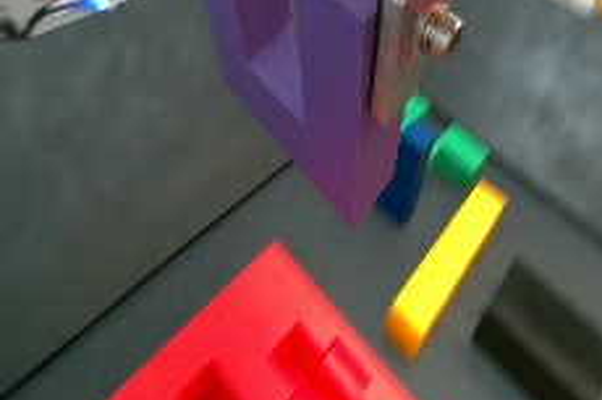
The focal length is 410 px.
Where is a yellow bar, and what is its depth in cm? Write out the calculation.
Pixel: (430, 291)
Opposite edges: (395, 343), (496, 191)
Size in pixels = sqrt((496 - 395)**2 + (343 - 191)**2) = 182 px
Actual size ~ 20.3 cm
Distance = focal length * actual size / size in pixels = 410 * 20.3 / 182 = 45.7 cm
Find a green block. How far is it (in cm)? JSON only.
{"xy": [459, 155], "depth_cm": 56.1}
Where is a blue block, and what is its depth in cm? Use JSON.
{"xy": [399, 200], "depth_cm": 49.7}
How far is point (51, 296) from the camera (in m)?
0.37
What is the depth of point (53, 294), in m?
0.37
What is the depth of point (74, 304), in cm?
37.9
